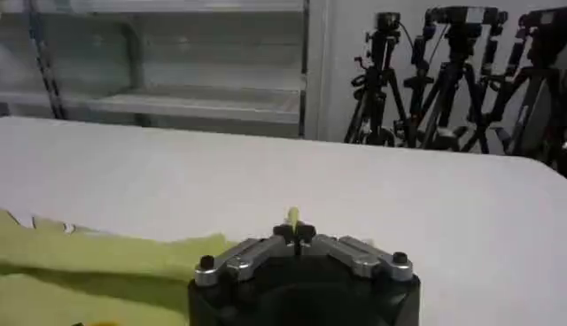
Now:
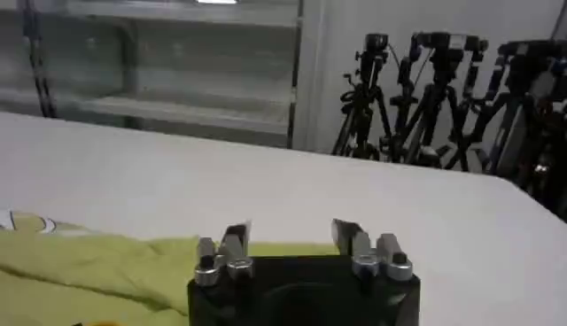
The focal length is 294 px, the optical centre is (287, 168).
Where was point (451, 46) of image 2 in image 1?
[468, 20]
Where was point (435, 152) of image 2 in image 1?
[453, 134]
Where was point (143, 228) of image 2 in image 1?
[160, 229]
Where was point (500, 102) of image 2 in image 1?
[522, 77]
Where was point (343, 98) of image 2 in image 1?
[354, 83]
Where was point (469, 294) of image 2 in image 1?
[511, 288]
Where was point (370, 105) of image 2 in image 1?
[383, 89]
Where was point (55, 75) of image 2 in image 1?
[63, 76]
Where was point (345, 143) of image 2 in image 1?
[359, 129]
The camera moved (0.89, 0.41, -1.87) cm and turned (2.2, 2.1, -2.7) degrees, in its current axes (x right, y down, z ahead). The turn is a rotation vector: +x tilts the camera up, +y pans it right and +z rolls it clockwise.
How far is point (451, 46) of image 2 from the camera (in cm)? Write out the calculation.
Same point in image 1: (468, 20)
Lens distortion: small
Corrected for the turn = (468, 20) rotated by (-2.2, -2.1, 2.7) degrees = (457, 45)
Parallax in x = 457 − 451 = 6 px, too small to triangulate
Depth by eye ≈ 101.6 cm
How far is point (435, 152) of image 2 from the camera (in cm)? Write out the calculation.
Same point in image 1: (453, 134)
Lens distortion: small
Corrected for the turn = (453, 134) rotated by (-2.2, -2.1, 2.7) degrees = (440, 153)
Parallax in x = 440 − 435 = 5 px, too small to triangulate
Depth by eye ≈ 118.9 cm
